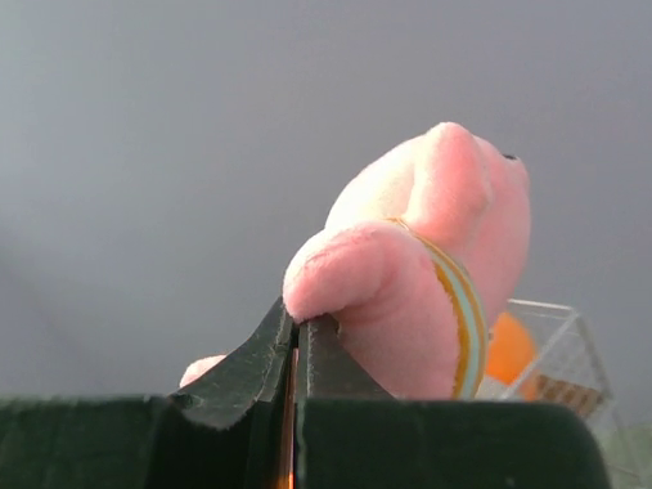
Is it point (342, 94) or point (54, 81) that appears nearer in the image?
point (342, 94)

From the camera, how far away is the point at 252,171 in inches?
29.54

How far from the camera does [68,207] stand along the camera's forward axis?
2.856 ft

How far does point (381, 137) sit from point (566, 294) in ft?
1.15

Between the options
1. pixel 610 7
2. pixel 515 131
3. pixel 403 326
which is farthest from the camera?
pixel 515 131

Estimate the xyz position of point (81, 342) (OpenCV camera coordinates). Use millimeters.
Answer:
(-515, 207, 1054)

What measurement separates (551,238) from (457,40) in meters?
0.30

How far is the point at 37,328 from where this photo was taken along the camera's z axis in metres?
0.99

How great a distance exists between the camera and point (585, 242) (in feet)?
2.25

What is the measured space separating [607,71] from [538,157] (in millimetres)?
123

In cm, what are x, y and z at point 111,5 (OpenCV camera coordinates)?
(-29.0, -32.2, 67.1)

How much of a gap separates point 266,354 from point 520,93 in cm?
60.8

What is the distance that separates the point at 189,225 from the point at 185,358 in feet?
1.04

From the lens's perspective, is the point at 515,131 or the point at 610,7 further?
the point at 515,131

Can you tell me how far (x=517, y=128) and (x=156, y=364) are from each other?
0.82 meters

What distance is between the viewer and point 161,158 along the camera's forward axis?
2.540 feet

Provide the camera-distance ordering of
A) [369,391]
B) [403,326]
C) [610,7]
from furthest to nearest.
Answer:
[610,7] > [403,326] > [369,391]

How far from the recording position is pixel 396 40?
24.08 inches

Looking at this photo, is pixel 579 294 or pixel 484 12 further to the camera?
pixel 579 294

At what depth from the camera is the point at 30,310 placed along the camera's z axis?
987 mm

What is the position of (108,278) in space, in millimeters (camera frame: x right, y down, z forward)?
(-408, 64, 940)

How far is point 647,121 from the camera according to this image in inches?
23.28

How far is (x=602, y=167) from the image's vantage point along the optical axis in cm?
63.2
